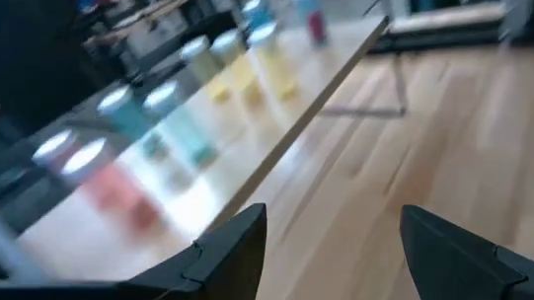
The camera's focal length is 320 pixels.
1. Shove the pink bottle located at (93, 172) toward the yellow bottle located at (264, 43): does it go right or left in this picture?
right
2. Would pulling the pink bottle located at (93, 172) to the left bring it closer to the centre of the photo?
no
